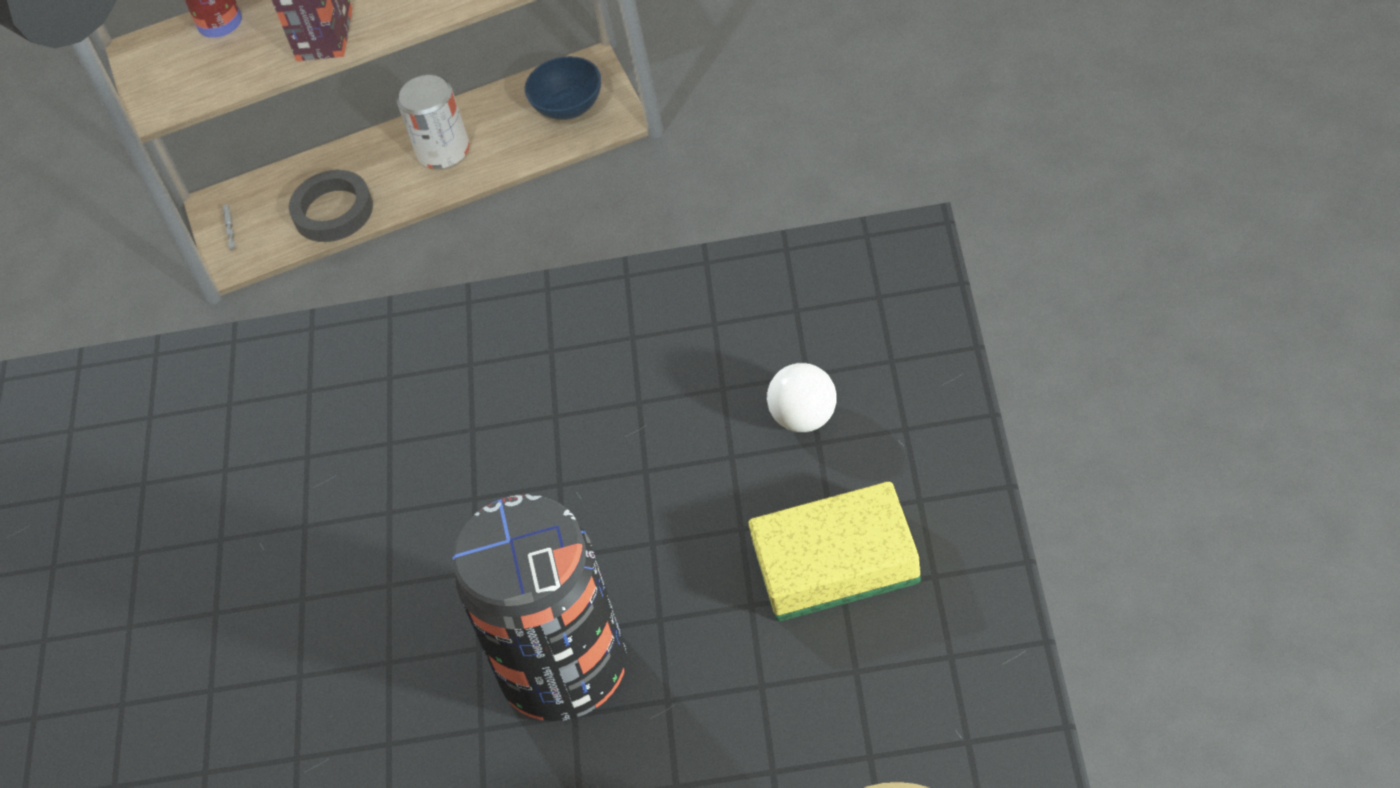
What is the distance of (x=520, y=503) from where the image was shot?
3.459 ft

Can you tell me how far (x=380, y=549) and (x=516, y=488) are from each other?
9.0 cm

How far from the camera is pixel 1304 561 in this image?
2133 mm

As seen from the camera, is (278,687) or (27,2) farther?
(278,687)

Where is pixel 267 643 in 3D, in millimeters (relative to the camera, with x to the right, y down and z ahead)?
(-256, 148, 1176)

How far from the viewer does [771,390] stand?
1196 mm

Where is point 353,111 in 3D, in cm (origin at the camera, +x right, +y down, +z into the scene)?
(-48.5, -39.6, 277.9)

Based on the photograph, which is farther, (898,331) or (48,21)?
(898,331)

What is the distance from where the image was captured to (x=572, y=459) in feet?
4.02

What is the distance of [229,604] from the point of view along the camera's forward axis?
1197 mm

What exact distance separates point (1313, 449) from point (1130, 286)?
309mm

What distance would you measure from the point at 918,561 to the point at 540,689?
224mm

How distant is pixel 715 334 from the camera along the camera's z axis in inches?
50.04

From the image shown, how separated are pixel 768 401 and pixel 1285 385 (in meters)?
1.25

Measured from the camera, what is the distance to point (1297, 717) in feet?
6.64

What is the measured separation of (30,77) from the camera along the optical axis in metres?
2.92

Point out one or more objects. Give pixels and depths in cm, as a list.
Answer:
- jar (539, 607): 102.4 cm

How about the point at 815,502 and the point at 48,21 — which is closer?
the point at 48,21
